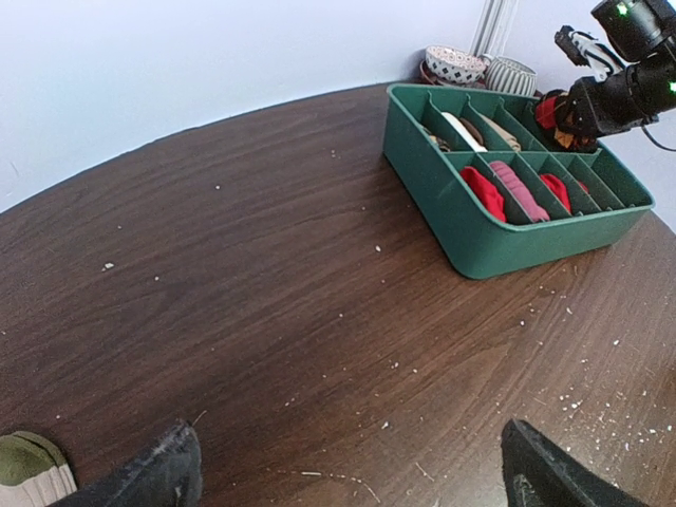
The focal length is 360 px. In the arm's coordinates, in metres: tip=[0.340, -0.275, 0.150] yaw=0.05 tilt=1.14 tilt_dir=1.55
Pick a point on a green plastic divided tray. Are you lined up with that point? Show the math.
Green plastic divided tray: at (484, 247)
Where the gripper would land if lowered vertically: (322, 481)
Offset right in the picture ≈ 0.120 m
Offset up in the picture ≈ 0.166 m
Picture right, in the arm's axes = (cos(yaw), sin(yaw)) = (cos(0.05), sin(0.05)) = (0.999, 0.050)
Picture up, in the arm's axes = (-sin(yaw), cos(yaw)) = (-0.050, 0.999)
Move = offset right · picture right + offset up · picture up = 0.120 · (0.999, 0.050) + 0.166 · (-0.050, 0.999) = (0.112, 0.172) m
New position = tip + move = (0.340, -0.275) + (0.112, 0.172) = (0.452, -0.103) m
Distance to move = √(0.112² + 0.172²) = 0.205 m
Lined up (within 0.02 m)? 0.205 ≥ 0.02, so no
